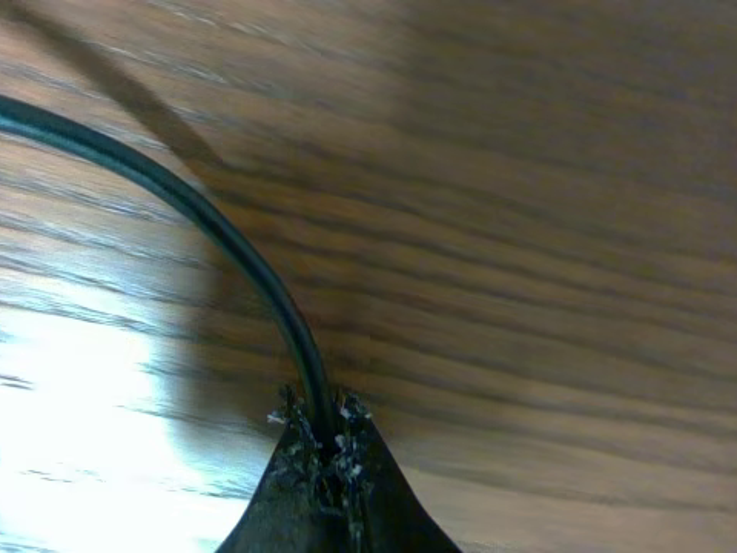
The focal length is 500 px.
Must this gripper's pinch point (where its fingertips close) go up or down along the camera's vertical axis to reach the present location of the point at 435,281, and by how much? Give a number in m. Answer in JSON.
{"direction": "up", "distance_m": 0.033}

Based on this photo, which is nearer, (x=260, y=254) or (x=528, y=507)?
(x=260, y=254)

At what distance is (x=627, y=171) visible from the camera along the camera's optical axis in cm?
9.9

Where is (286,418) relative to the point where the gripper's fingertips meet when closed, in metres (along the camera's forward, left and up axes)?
(0.001, 0.006, 0.007)

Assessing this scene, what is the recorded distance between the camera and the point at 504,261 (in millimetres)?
98

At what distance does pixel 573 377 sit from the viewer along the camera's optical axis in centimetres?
10.6

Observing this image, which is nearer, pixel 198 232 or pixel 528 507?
pixel 198 232

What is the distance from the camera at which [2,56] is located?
0.07 meters

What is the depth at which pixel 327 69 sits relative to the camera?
0.275 ft

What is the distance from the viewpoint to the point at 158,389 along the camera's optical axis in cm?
8.9

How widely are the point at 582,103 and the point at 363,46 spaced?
4.2 cm

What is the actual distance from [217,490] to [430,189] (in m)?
0.07

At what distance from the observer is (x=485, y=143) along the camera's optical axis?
9.2 centimetres

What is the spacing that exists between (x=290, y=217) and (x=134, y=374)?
0.134 ft

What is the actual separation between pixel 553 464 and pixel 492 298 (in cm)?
4.0

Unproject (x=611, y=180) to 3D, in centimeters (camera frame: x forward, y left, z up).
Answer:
(9.9, -4.6, 1.8)

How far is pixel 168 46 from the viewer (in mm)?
78

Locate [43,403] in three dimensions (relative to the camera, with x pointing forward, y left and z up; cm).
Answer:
(8.5, 6.0, -2.3)

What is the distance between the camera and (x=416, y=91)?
0.09 metres

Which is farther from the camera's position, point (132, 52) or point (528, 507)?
point (528, 507)

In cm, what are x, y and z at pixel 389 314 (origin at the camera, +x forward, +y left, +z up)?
(9.6, -0.4, -0.7)

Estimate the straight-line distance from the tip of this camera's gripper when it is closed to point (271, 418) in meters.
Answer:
0.01

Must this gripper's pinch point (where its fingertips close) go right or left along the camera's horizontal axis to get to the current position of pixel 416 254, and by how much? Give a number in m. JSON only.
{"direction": "right", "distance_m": 0.019}

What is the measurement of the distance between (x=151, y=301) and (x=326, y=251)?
0.108ft

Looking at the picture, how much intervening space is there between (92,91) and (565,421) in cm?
11.0
